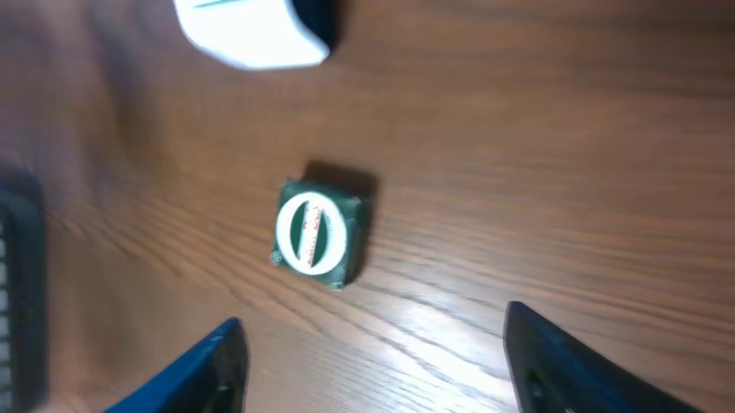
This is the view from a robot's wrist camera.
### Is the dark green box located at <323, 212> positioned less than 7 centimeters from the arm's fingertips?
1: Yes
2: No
2

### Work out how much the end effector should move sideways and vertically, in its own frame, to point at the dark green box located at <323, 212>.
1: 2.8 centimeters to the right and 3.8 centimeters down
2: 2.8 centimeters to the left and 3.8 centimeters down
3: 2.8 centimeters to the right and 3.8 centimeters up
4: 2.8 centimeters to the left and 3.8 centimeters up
2

